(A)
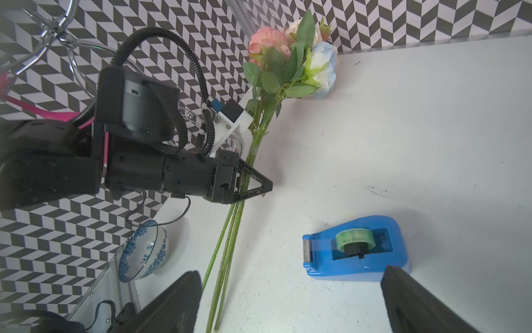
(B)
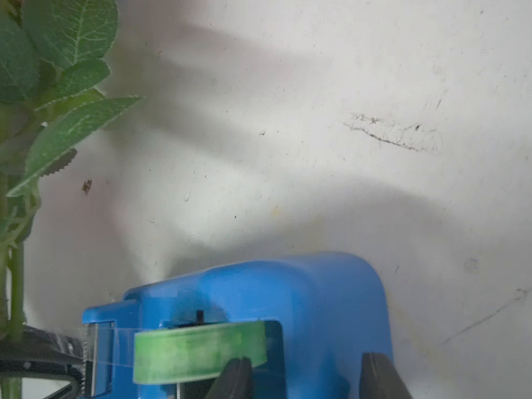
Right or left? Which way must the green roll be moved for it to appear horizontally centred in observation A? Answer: Left.
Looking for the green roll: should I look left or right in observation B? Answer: Left.
